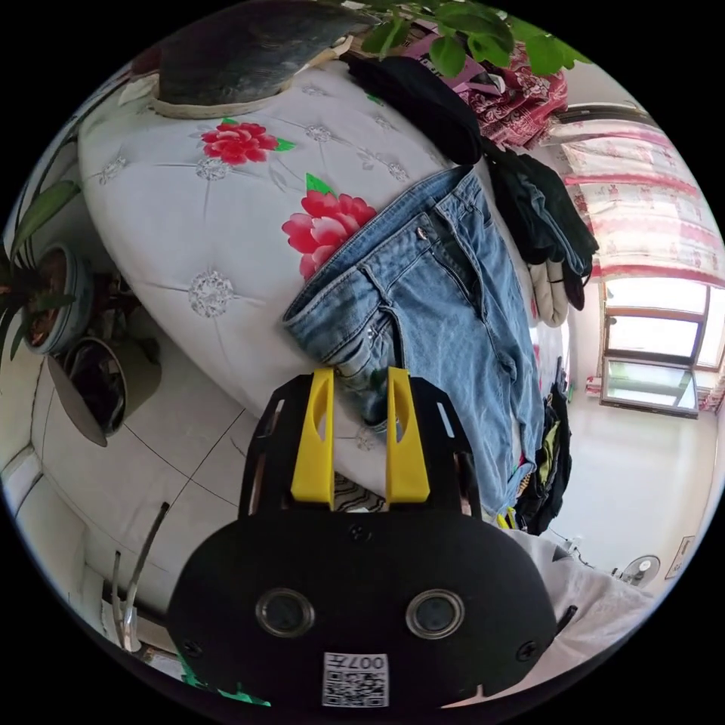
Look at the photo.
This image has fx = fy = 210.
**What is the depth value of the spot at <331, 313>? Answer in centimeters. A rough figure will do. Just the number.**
16

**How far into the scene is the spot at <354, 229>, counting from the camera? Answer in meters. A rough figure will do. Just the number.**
0.18

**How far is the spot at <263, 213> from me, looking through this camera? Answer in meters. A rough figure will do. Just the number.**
0.13

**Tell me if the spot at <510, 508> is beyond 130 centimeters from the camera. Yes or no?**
No

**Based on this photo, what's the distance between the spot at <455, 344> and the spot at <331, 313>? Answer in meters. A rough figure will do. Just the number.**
0.18

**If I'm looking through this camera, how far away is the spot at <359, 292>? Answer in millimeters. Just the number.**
173

